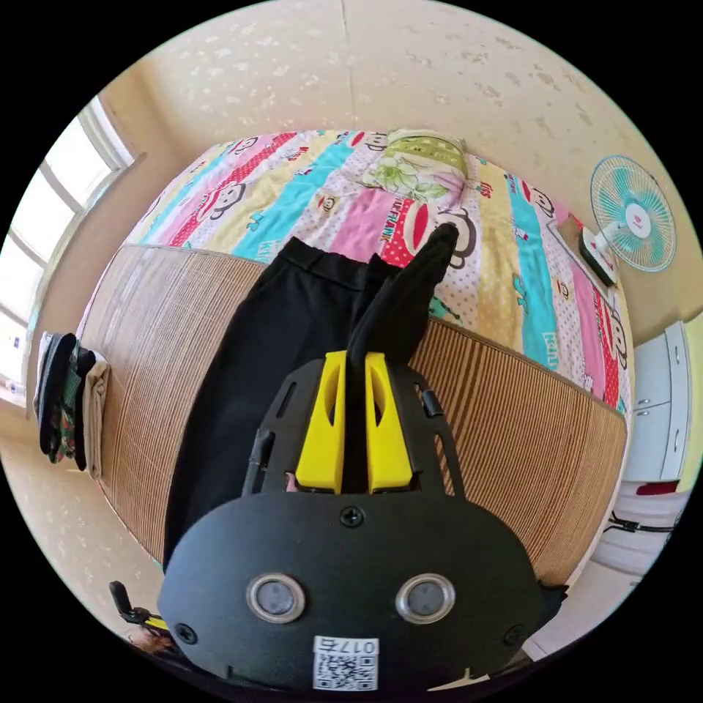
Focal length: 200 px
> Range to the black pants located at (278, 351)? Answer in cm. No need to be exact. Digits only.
31
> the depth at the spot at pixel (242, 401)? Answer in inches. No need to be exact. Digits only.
11
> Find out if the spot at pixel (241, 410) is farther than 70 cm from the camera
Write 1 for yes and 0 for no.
0
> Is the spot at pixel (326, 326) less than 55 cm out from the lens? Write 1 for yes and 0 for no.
1
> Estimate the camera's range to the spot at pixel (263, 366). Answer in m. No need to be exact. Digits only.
0.30
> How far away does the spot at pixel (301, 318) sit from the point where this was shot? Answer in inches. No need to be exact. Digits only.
12
